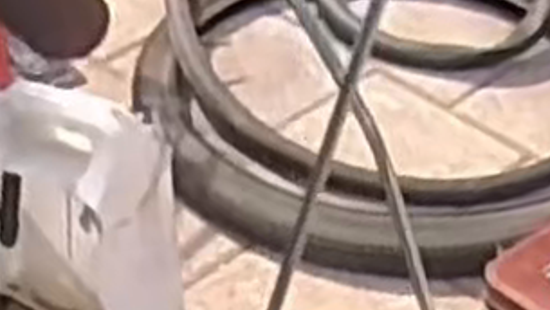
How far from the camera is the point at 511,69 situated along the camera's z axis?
1767 mm

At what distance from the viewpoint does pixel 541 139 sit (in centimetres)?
167.5

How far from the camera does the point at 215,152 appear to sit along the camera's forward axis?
158.1cm

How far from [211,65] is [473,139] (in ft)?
1.068

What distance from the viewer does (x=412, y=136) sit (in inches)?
66.42

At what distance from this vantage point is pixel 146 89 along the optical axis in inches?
64.48

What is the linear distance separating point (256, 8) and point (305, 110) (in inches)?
9.65

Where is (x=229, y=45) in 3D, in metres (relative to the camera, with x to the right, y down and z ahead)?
(-0.056, -0.136, 1.783)

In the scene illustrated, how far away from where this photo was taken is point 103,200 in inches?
46.51

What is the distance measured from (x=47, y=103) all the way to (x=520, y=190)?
0.650 meters

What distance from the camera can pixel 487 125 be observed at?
1708mm

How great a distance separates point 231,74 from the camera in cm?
174.9

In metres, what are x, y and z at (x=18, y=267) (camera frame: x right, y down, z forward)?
(-0.251, 0.111, 1.418)

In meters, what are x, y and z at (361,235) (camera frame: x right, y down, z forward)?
(0.092, 0.086, 1.511)

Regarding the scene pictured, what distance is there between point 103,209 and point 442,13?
76.9 cm

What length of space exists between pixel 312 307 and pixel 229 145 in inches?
9.58

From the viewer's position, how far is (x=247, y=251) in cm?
149.5
